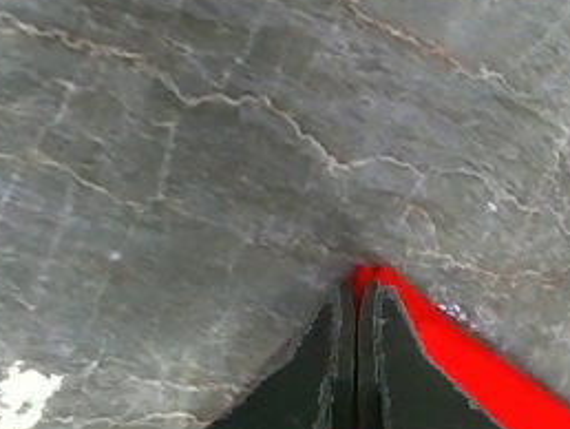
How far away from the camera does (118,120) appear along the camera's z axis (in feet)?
0.431

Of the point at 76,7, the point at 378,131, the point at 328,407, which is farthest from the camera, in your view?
the point at 378,131

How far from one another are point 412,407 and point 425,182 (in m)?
0.066

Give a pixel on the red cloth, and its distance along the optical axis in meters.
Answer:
(533, 385), 0.175 meters

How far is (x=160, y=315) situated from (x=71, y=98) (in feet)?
0.128

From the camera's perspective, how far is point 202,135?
13.6 cm

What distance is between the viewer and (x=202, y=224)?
0.141m

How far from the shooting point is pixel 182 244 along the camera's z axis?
142 millimetres

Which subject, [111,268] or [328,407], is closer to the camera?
[328,407]

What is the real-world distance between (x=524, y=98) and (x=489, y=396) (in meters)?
0.060

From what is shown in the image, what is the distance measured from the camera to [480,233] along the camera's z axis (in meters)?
0.157

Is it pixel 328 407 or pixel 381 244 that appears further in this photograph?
pixel 381 244

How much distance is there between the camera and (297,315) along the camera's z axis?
0.153m

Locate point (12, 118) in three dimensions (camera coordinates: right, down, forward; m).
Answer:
(-0.039, -0.014, 0.127)

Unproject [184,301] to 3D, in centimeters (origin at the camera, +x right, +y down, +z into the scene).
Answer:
(-1.6, 1.4, 14.6)

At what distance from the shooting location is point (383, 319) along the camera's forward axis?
122 millimetres

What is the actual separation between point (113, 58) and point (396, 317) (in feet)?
0.181

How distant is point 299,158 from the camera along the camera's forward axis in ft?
0.464
